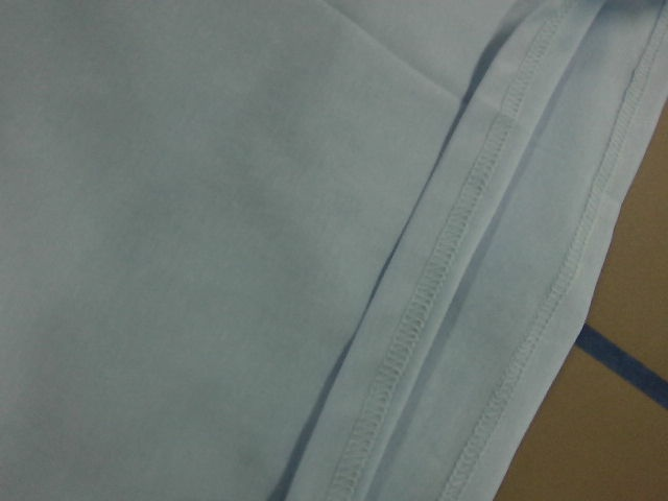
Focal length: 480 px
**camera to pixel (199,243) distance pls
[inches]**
6.3 inches

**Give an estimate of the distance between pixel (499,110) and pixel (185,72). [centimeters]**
11.8 centimeters

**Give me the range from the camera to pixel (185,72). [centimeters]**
16.5 centimeters

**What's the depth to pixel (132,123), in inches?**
6.3 inches

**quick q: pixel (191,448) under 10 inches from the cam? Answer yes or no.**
yes

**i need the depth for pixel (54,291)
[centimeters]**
14.7 centimeters

